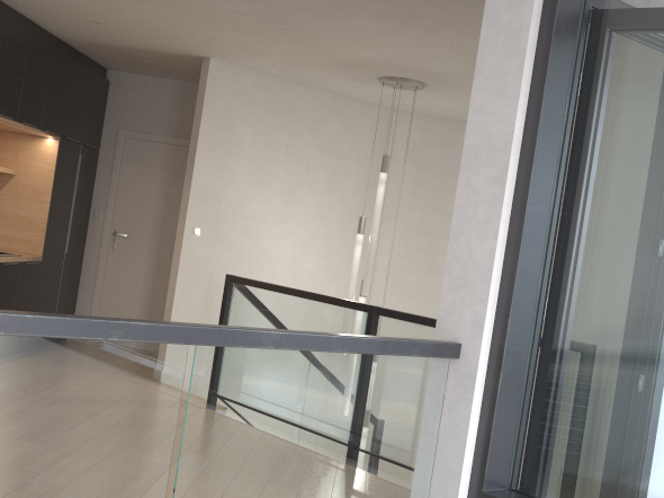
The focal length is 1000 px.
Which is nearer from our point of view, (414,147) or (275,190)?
(275,190)

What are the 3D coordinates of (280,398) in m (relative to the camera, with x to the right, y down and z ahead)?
(-0.14, 0.41, 2.76)

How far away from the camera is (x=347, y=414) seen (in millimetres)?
2933

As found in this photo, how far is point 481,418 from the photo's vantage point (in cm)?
318

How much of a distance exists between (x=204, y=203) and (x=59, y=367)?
604 cm

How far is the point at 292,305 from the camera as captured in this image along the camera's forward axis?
6.82 metres

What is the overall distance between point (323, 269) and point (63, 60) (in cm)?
296

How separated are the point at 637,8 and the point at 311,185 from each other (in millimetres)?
6095

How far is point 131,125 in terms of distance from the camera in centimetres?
983

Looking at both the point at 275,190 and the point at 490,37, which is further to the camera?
the point at 275,190

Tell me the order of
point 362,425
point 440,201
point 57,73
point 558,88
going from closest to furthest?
point 362,425 < point 558,88 < point 57,73 < point 440,201

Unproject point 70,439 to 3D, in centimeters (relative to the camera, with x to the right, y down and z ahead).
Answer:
(-62, 45, 234)

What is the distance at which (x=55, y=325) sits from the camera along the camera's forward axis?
7.41 feet

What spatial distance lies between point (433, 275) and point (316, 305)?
323 centimetres

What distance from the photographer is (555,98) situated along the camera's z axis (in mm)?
3170

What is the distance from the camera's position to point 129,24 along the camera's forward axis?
7.24 metres

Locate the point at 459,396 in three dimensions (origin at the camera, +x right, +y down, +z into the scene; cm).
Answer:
(41, 47, 319)

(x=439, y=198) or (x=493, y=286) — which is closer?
(x=493, y=286)

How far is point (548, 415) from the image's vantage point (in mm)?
3140

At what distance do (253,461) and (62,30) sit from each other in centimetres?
606

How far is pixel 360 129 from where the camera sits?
9.37 meters

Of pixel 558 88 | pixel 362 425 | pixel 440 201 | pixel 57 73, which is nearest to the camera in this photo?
pixel 362 425

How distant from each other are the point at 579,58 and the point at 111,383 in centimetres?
180
